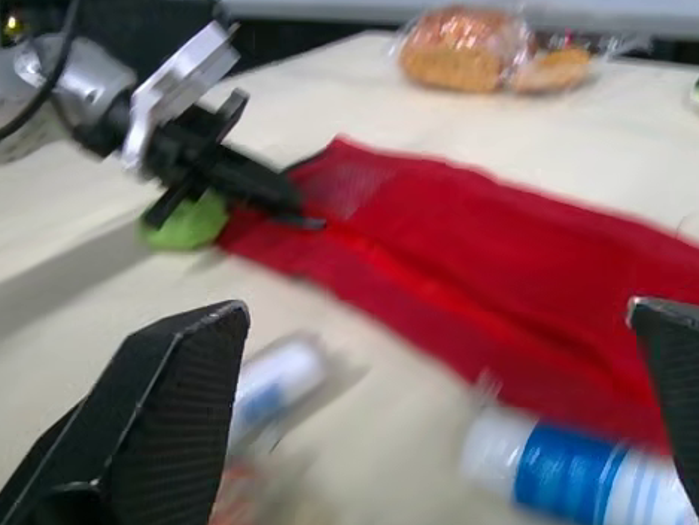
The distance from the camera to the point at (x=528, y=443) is 228 millimeters.
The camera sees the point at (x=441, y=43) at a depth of 658 millimeters.
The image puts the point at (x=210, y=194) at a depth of 427 millimeters.
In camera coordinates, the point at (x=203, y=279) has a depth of 417 millimeters.
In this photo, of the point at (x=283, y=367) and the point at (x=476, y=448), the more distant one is the point at (x=283, y=367).
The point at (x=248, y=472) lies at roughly 257 millimeters from the camera.
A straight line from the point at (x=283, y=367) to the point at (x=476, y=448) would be 101 millimeters long.
